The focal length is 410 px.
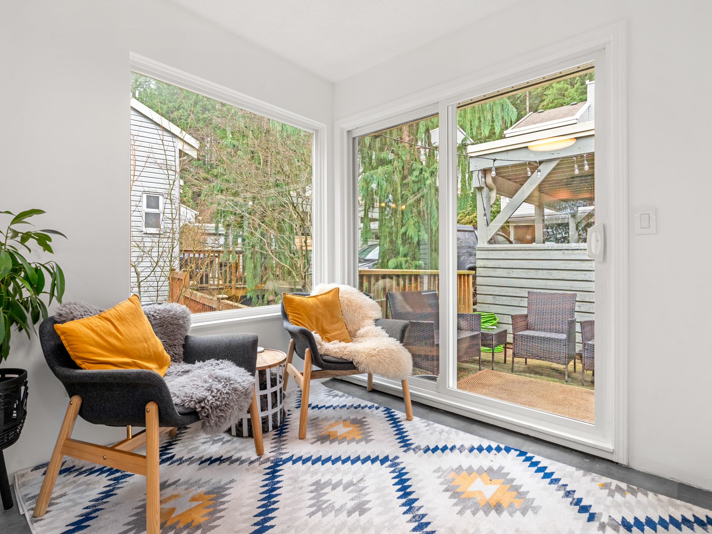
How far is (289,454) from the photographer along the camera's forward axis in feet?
6.79

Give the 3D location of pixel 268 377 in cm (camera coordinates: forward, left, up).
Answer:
(230, 50, -63)

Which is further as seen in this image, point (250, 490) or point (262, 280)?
point (262, 280)

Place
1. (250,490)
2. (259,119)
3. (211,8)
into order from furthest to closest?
(259,119) → (211,8) → (250,490)

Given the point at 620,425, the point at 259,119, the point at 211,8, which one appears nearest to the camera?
the point at 620,425

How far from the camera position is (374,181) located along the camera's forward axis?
3.26 m

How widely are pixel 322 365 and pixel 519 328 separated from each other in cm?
121

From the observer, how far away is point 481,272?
2.66m

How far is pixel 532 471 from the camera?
6.39 ft

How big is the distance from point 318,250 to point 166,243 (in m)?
1.28

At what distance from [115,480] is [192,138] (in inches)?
78.7

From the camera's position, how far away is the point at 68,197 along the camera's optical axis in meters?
1.97

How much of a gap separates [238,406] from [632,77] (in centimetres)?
239

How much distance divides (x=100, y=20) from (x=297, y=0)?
107 cm

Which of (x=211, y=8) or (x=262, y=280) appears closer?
(x=211, y=8)

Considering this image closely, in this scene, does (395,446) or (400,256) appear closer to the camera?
(395,446)

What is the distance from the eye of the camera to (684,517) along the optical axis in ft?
5.32

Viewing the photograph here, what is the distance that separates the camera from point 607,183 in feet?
6.88

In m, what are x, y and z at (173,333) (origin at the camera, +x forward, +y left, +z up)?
(2.11, 0.97, -0.35)

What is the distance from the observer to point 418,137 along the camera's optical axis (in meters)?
2.99

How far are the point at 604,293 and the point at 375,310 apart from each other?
1.38 m

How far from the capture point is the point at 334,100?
3449mm

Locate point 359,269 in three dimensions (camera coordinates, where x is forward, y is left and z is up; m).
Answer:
(3.37, -0.02, -0.02)
